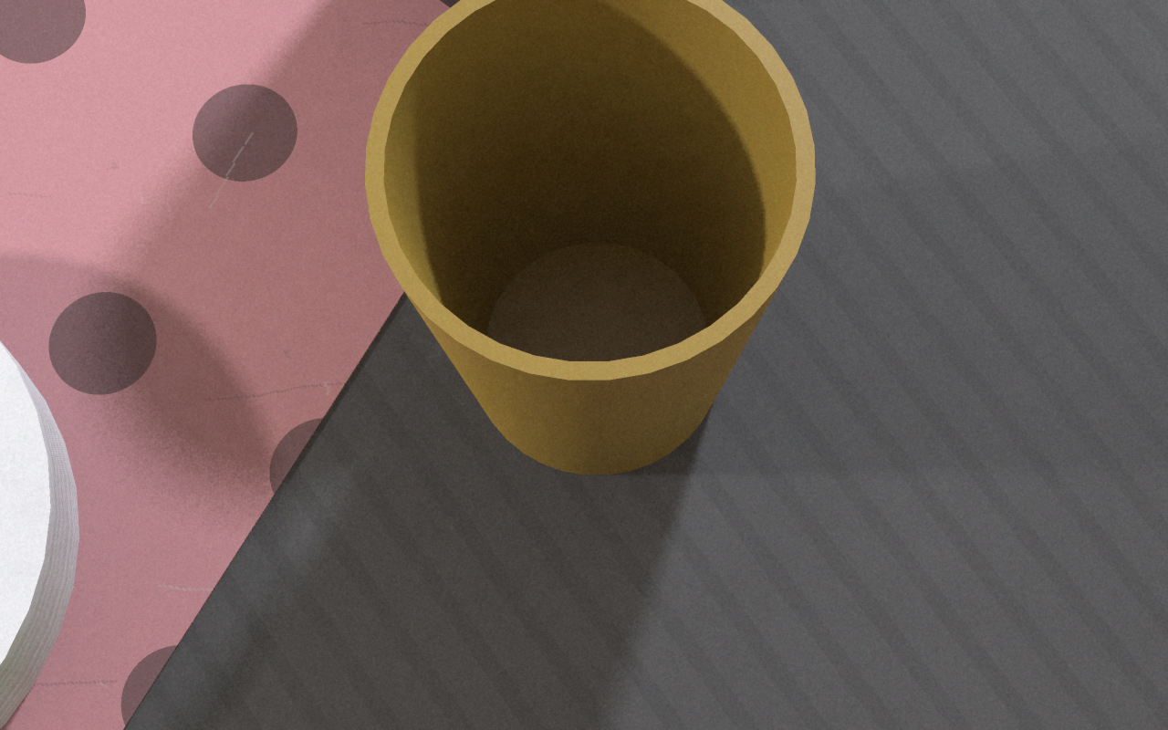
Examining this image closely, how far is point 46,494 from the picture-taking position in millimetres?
435

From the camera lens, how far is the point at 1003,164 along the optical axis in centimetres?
47.7

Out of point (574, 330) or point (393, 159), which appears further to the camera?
point (574, 330)

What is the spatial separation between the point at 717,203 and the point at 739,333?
0.199 ft

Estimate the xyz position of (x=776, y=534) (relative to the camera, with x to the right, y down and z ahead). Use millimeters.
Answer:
(37, 33, 455)

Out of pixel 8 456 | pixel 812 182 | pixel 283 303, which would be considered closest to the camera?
pixel 812 182

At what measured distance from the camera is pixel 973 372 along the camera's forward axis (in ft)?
1.524

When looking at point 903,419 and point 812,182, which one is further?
point 903,419

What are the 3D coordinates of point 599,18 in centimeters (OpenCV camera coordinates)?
(0.3, -5.8, 39.3)

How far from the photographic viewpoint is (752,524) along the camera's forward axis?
456 mm

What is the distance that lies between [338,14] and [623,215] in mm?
80

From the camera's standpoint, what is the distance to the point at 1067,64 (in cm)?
48.4

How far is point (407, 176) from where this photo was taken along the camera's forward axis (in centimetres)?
39.0

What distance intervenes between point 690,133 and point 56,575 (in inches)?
5.69

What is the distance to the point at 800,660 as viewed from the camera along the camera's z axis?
44.8 centimetres

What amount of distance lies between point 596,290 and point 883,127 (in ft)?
0.227

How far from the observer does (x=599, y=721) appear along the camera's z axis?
44.5 cm
